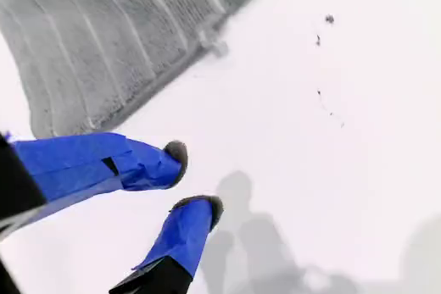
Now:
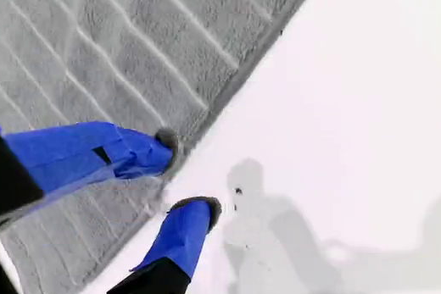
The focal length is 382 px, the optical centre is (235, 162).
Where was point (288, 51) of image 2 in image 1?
out of view
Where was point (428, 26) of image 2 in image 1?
out of view
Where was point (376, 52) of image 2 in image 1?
out of view
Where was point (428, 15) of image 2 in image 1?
out of view
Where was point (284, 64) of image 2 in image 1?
out of view
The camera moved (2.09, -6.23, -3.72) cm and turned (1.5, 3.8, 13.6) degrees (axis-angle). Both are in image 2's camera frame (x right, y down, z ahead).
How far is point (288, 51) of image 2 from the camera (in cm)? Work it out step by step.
Match in image 1: out of view, so can't triangulate
Depth by eye ≈ 17.3 cm
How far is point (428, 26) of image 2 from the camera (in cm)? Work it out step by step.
Match in image 1: out of view, so can't triangulate
Depth by eye ≈ 14.8 cm
